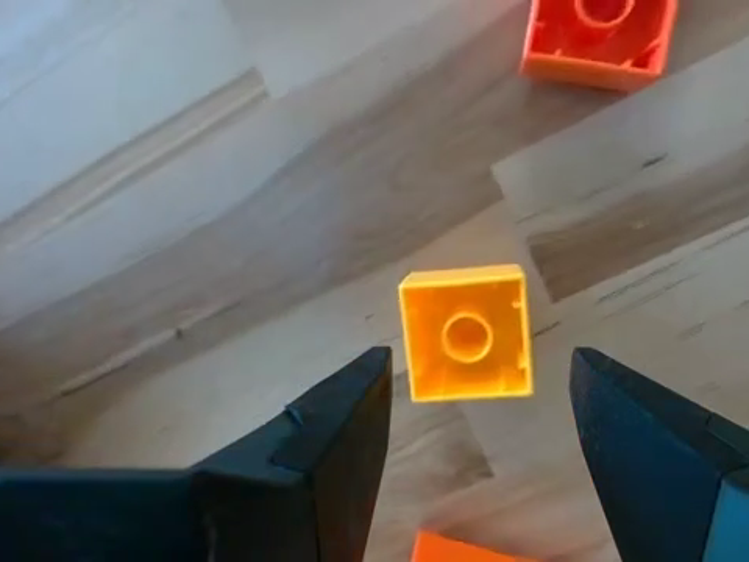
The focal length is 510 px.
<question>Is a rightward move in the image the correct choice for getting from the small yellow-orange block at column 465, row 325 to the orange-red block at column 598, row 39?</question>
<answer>Yes</answer>
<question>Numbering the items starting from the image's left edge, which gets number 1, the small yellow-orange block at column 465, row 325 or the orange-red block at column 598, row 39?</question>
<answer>The small yellow-orange block</answer>
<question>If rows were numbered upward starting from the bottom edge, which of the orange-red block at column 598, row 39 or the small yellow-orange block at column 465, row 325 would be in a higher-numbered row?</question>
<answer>The orange-red block</answer>
